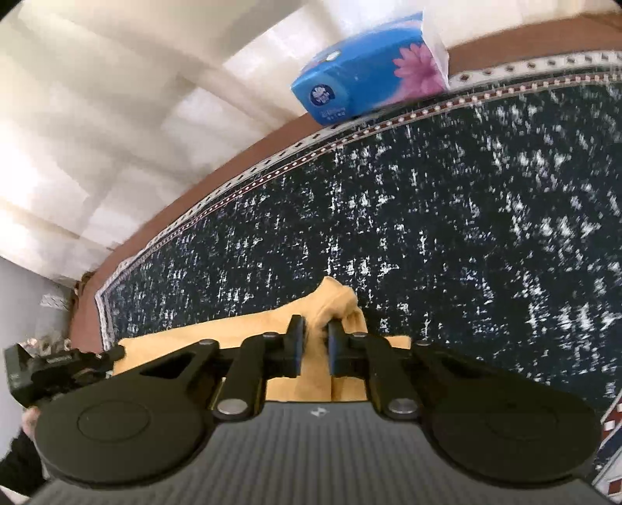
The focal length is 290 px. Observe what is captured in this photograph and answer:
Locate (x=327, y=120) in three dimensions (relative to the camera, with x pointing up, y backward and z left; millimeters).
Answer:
(121, -231, -8)

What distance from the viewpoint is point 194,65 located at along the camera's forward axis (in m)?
0.248

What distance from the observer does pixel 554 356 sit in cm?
9.1

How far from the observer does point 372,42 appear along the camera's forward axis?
0.171 meters

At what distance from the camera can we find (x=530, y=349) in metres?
0.099

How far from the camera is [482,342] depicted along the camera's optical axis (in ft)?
0.375

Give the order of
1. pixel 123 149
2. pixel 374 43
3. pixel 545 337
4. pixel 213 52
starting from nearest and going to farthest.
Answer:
pixel 545 337 < pixel 374 43 < pixel 213 52 < pixel 123 149

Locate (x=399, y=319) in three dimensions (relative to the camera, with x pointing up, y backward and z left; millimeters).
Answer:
(-31, -144, -42)

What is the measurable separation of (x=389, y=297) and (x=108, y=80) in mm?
396

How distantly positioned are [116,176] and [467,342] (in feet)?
1.717

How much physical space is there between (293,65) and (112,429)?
32.9cm

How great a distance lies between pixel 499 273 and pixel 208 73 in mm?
334

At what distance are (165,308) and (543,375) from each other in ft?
1.111

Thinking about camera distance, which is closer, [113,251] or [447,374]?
[447,374]

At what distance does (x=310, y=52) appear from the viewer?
246mm

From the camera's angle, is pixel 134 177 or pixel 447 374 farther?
pixel 134 177

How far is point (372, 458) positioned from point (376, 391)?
21 millimetres

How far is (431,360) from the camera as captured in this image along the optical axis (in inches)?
2.96

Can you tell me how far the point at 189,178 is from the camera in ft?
1.353

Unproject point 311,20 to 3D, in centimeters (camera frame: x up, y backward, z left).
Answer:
(23.5, -21.2, 0.7)

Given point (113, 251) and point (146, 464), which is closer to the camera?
point (146, 464)

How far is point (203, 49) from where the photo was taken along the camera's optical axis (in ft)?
0.760

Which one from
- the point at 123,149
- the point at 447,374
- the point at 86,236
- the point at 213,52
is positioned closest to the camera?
the point at 447,374
